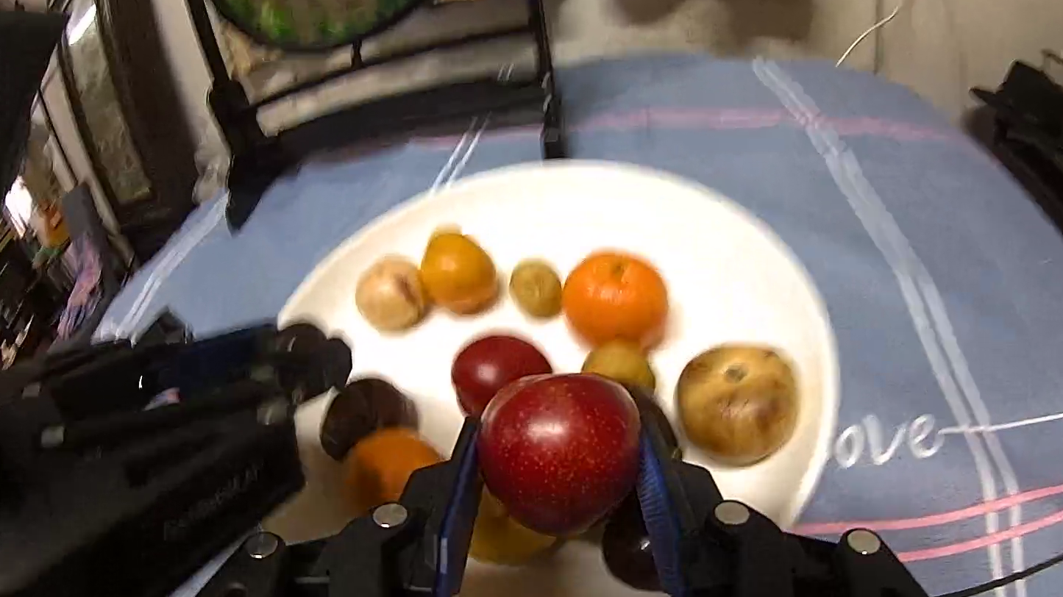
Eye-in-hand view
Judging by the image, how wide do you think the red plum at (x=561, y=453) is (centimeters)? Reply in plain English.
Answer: For the red plum at (x=561, y=453), the width is 3.7 centimeters.
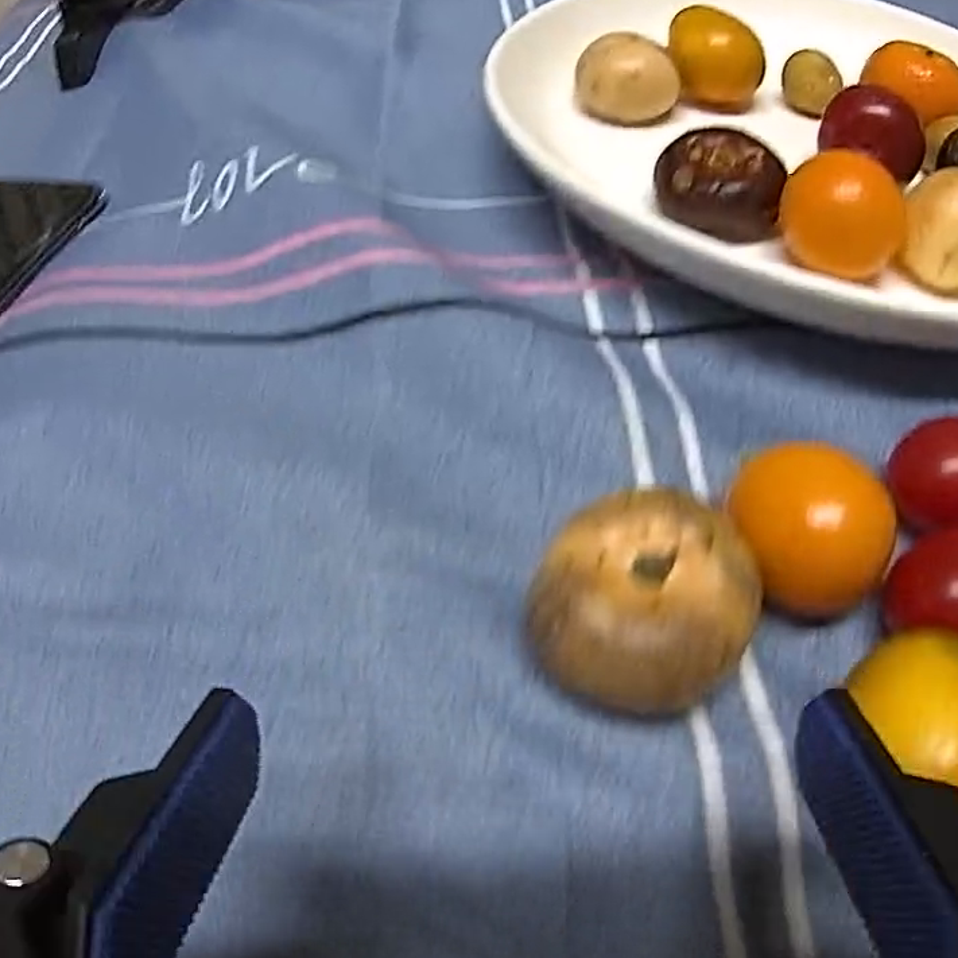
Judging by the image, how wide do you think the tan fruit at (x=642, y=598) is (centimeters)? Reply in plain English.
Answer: For the tan fruit at (x=642, y=598), the width is 4.1 centimeters.
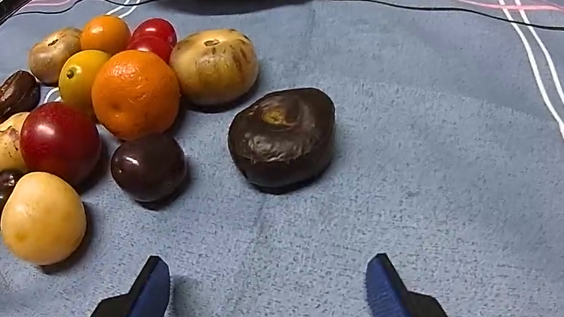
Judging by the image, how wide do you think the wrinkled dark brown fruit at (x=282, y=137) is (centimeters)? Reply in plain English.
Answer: For the wrinkled dark brown fruit at (x=282, y=137), the width is 4.4 centimeters.
